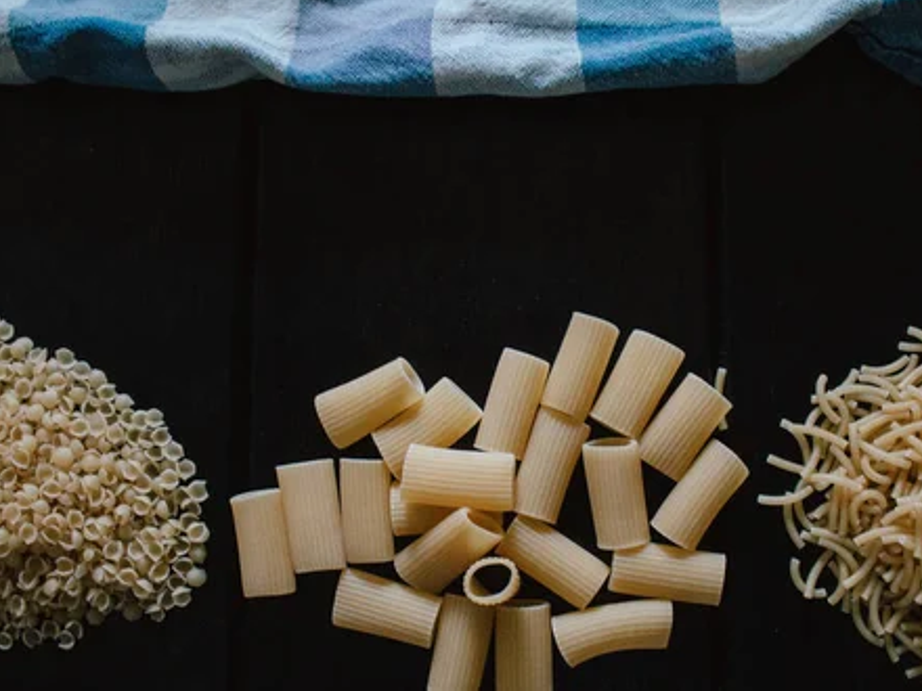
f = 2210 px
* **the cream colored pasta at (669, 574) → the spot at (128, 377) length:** 23.6 centimetres
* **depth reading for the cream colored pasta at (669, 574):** 87.5 centimetres
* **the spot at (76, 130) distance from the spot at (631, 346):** 25.1 centimetres
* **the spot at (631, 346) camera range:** 88.1 centimetres
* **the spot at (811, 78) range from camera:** 90.3 centimetres
